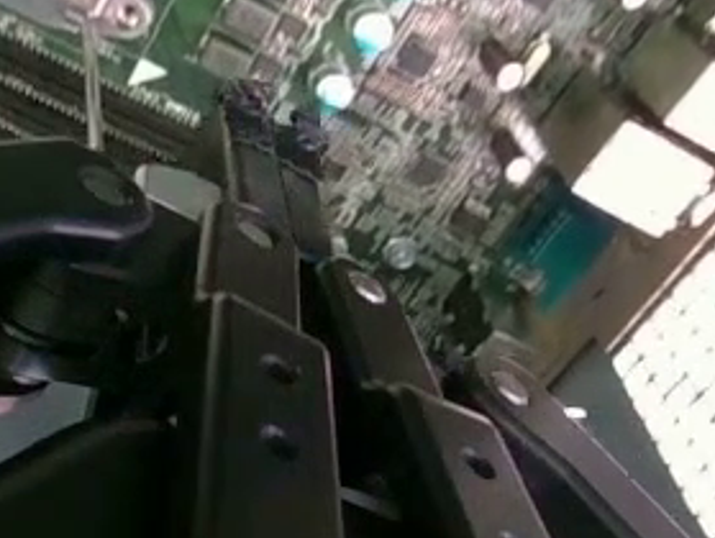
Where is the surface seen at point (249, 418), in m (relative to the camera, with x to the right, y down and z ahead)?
(-0.009, 0.012, 0.083)

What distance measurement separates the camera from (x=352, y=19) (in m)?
0.21

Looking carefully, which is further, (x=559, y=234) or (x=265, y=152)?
(x=559, y=234)

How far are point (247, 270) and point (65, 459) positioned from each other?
0.04 metres

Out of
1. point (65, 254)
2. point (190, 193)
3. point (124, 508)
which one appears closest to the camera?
point (124, 508)

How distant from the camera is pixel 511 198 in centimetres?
24.2

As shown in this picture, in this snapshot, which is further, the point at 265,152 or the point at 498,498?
the point at 265,152

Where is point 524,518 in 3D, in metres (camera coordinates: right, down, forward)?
(0.014, 0.022, 0.093)

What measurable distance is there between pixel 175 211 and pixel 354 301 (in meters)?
0.02

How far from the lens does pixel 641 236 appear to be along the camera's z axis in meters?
0.23

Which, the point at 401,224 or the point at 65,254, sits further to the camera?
the point at 401,224

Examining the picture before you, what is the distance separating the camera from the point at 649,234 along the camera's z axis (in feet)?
0.74

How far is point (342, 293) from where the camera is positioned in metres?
0.12

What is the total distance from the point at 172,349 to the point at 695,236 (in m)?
0.14

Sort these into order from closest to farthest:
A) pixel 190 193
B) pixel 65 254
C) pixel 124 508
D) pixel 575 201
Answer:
pixel 124 508
pixel 65 254
pixel 190 193
pixel 575 201

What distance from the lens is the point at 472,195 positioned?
0.24 m

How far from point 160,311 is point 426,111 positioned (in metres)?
0.13

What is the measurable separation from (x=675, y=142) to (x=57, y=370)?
0.464 ft

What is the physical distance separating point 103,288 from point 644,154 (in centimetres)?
13.2

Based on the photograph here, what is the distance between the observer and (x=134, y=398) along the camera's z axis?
104 millimetres

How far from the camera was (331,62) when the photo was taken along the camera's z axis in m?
0.22

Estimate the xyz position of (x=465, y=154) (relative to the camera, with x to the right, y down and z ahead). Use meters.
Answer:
(0.023, -0.026, 0.234)

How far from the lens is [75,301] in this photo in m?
0.10
